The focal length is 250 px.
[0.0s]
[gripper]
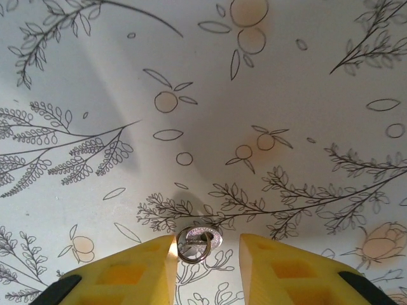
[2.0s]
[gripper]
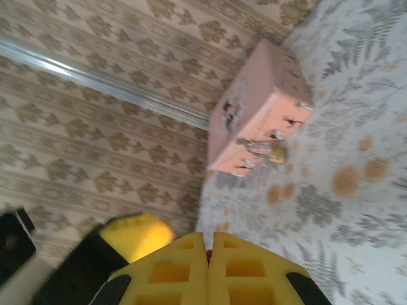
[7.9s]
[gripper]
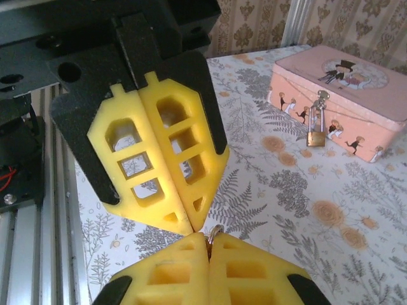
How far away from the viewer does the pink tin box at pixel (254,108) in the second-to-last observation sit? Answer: 43.3cm.
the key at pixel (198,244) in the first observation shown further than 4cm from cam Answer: Yes.
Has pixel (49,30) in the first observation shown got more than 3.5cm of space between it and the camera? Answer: Yes.
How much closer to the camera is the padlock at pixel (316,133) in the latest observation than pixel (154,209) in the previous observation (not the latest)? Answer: 36.5cm.
